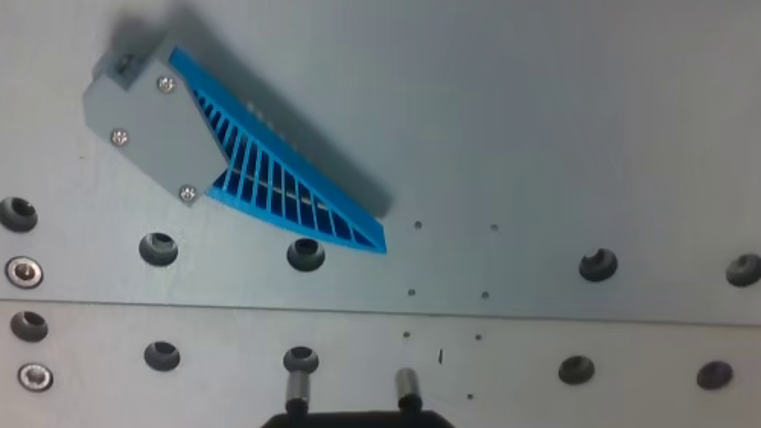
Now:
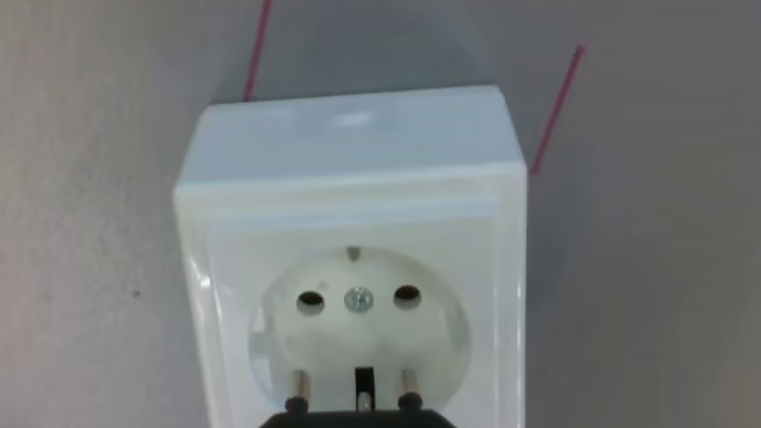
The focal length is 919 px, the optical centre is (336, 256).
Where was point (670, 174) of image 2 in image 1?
out of view
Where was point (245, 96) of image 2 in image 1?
out of view
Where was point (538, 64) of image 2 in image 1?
out of view
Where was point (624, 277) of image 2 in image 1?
out of view
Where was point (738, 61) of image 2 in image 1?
out of view
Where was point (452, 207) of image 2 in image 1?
out of view
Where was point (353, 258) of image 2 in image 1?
out of view
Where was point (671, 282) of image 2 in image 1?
out of view
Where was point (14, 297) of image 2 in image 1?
out of view
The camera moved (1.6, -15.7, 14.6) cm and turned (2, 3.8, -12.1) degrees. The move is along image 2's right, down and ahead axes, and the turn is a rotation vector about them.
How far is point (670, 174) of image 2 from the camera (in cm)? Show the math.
Match in image 1: out of view, so can't triangulate
Depth: about 20.1 cm
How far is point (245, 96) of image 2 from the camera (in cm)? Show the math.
Match in image 1: out of view, so can't triangulate
Depth: about 19.6 cm
